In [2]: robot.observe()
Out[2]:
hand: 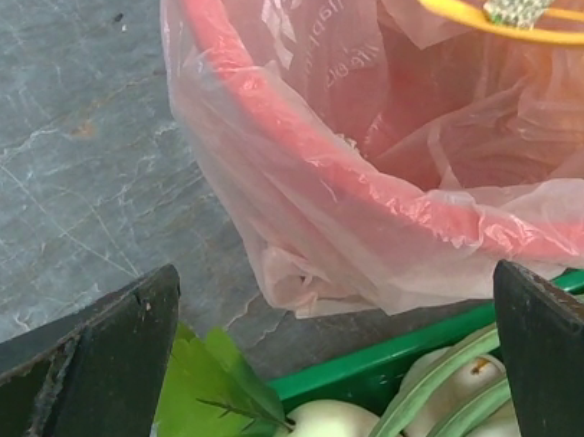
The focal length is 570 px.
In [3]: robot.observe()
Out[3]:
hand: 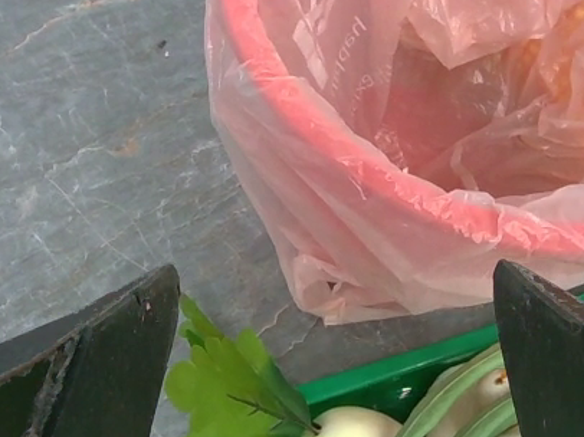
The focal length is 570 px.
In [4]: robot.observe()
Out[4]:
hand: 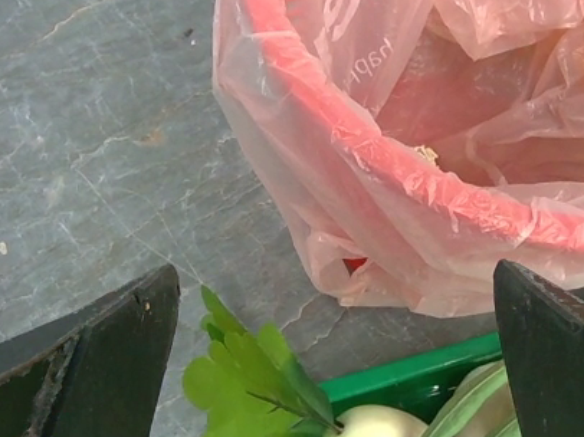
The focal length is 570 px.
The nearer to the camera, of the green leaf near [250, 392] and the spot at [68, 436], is the spot at [68, 436].
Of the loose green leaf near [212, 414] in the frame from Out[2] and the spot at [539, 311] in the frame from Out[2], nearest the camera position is the spot at [539, 311] in the frame from Out[2].
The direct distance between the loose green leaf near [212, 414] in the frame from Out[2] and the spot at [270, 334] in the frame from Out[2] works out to 4.7 inches.
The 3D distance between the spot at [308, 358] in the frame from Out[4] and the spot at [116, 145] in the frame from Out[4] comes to 8.2 inches.
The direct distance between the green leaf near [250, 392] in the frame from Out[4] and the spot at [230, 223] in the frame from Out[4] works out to 6.7 inches.
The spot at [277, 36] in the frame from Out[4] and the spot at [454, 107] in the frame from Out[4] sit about 8.2 inches from each other.
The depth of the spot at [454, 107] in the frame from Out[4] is 14.3 inches.
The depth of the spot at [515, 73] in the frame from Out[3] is 13.4 inches.
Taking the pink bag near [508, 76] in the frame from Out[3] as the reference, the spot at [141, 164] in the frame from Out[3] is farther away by 3.3 inches.
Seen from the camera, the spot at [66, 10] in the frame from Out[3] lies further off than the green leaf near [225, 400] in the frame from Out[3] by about 8.9 inches.
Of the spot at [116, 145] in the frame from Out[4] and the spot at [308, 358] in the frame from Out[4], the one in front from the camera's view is the spot at [308, 358] in the frame from Out[4].
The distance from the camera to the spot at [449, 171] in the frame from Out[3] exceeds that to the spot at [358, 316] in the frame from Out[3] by 3.5 inches.
